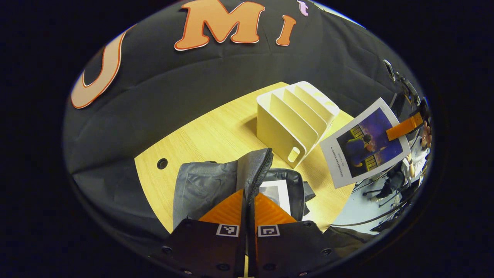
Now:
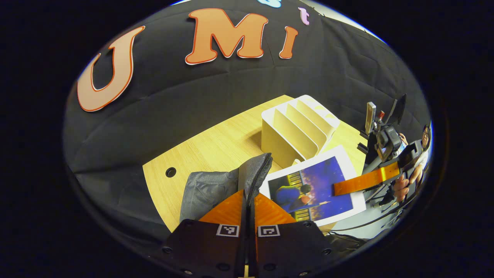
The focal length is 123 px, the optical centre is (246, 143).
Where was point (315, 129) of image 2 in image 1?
[315, 115]
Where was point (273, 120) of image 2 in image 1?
[270, 105]
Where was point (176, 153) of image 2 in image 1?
[168, 143]
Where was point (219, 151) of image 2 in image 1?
[212, 139]
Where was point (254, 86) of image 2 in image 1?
[249, 72]
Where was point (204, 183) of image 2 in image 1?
[196, 175]
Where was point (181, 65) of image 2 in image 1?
[170, 52]
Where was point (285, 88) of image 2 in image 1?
[282, 75]
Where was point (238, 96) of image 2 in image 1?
[232, 82]
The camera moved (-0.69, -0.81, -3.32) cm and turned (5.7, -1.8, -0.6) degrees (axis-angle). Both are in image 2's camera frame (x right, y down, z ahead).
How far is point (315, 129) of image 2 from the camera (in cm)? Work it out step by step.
In image 1: (315, 115)
Lens distortion: too large to triangulate
Depth ≈ 42.9 cm
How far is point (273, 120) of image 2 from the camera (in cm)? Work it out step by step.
In image 1: (270, 105)
Lens distortion: too large to triangulate
Depth ≈ 49.3 cm
